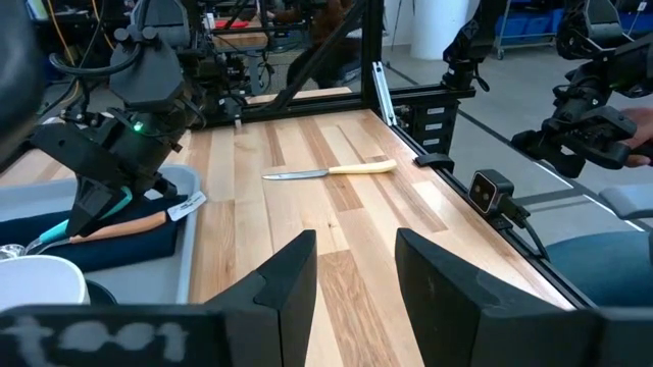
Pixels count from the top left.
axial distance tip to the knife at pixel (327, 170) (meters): 0.422
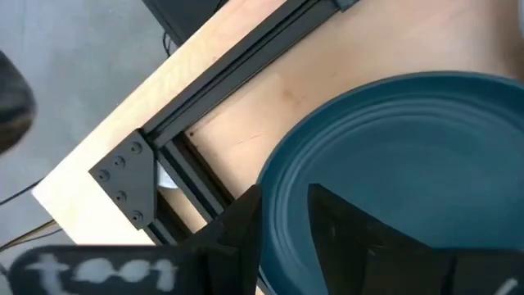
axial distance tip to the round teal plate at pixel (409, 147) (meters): 0.048
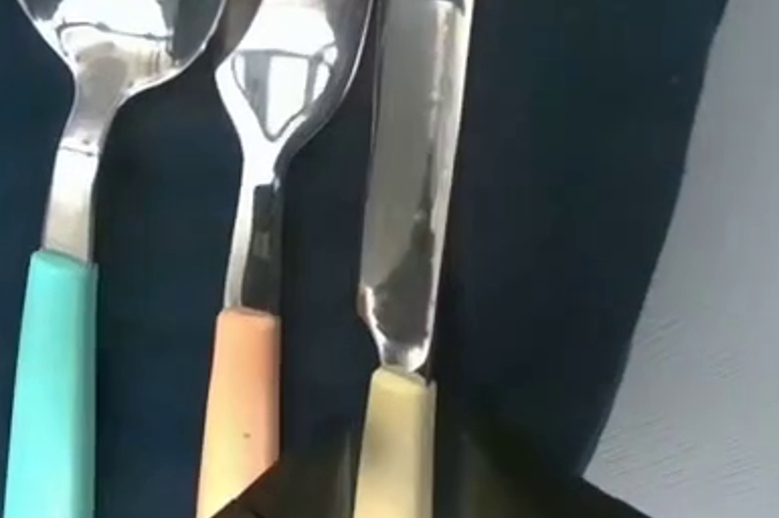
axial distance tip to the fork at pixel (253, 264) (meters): 0.006
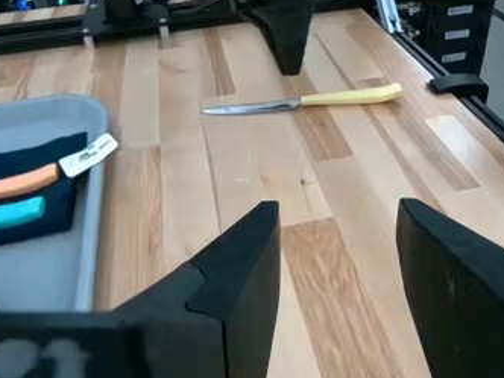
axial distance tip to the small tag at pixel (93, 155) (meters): 0.302
